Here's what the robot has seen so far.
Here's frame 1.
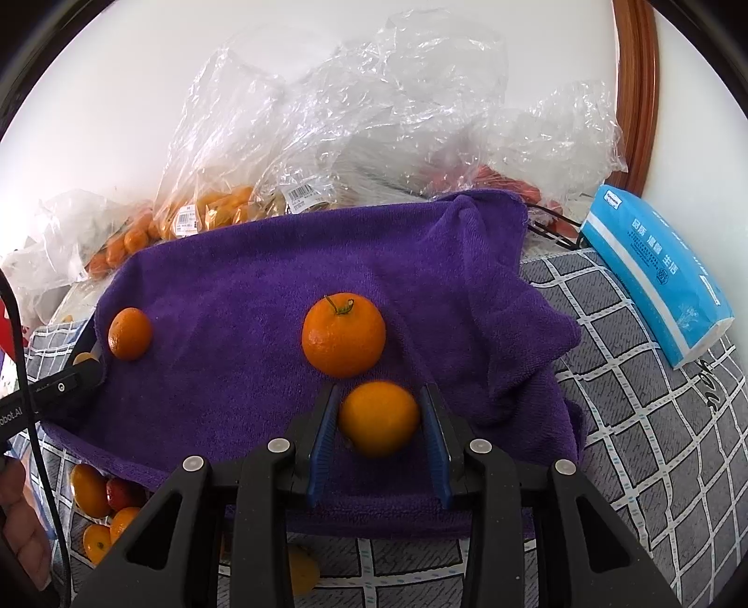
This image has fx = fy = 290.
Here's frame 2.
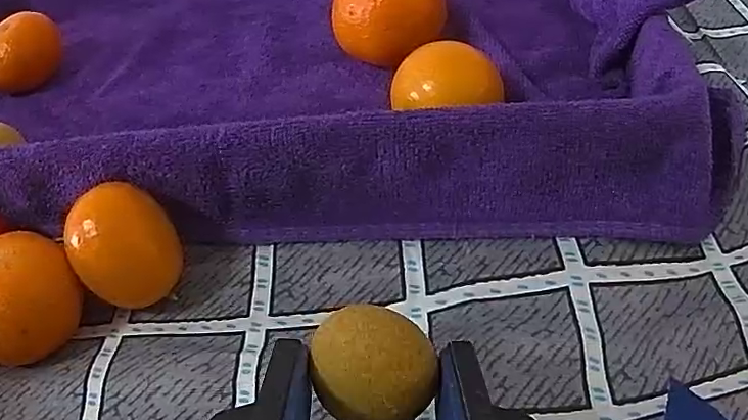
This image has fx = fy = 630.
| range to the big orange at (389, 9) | 21.2 centimeters |
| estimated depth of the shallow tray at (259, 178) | 16.4 centimeters |
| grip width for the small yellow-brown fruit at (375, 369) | 2.4 centimeters |
